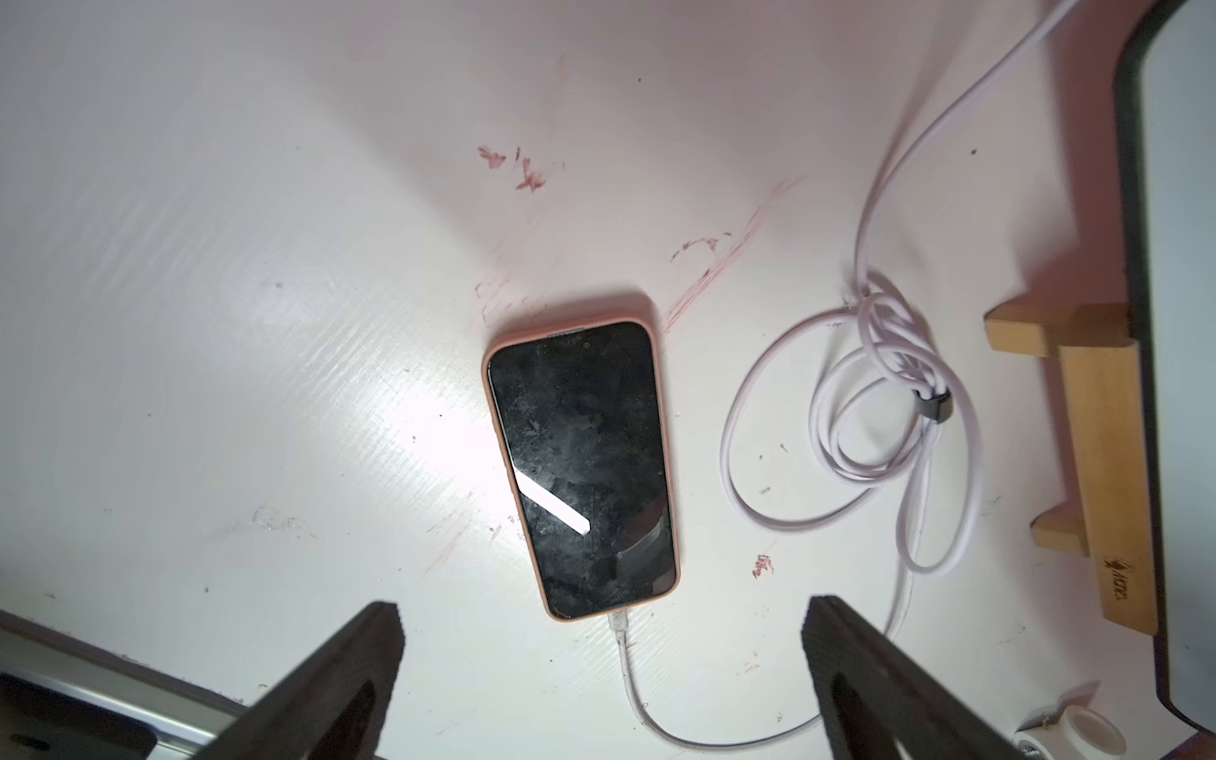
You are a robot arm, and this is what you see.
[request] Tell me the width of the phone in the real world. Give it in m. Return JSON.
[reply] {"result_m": 0.073}
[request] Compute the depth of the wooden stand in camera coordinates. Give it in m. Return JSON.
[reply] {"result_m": 0.172}
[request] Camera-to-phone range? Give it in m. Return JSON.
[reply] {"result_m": 0.183}
